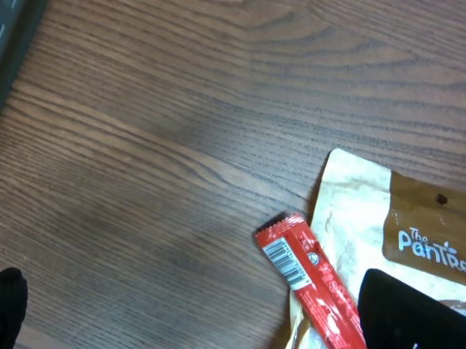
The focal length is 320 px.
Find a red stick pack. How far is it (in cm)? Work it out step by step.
Position in the image: (289, 245)
Edge pixels: (298, 298), (335, 274)
Size in the image = √((335 - 298)² + (298 - 274)²) = 44 px
Real size ≈ 2.8 cm
Depth = focal length × real size / size in the image = 320 × 2.8 / 44 = 20.4 cm
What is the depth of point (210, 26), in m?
0.230
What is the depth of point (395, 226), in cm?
20.0
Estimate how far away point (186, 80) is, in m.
0.228
